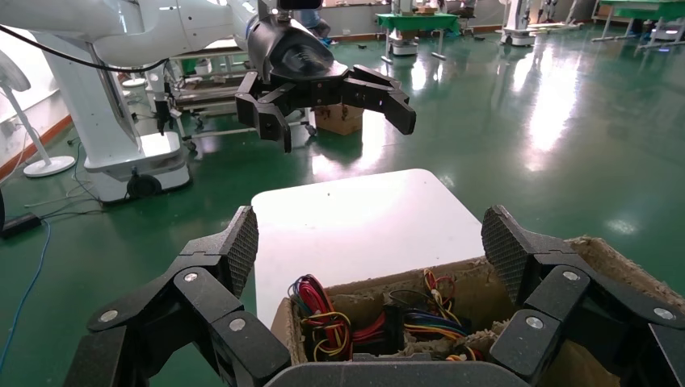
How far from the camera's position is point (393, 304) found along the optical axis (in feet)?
1.165

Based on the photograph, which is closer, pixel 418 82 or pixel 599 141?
pixel 599 141

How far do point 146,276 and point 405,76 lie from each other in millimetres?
3251

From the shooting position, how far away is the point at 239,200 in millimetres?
2079

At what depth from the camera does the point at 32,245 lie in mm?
1838

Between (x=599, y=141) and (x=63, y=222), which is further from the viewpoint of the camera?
(x=599, y=141)

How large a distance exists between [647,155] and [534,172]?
2.715ft

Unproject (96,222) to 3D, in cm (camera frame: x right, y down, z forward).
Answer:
(-141.8, 14.2, 199.6)

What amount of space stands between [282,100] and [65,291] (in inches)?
71.18

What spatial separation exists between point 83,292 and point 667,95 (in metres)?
4.551

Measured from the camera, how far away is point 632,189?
194.4 cm

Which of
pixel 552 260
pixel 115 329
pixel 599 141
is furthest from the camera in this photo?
pixel 599 141

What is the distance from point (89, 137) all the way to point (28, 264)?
697 millimetres

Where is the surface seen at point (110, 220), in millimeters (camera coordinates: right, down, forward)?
(-1347, 133, 2009)

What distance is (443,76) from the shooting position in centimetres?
388.0

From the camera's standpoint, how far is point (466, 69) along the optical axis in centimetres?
405.1

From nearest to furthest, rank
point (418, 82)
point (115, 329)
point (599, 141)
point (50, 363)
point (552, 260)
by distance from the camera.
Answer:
point (115, 329) < point (552, 260) < point (50, 363) < point (599, 141) < point (418, 82)

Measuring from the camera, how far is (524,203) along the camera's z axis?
1856 mm

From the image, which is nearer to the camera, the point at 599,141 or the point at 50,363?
the point at 50,363

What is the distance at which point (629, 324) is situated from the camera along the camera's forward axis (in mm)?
87

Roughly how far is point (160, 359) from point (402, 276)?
328mm

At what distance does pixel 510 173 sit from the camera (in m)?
2.122

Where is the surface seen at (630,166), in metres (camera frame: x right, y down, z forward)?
(1.763, -0.191, 2.152)
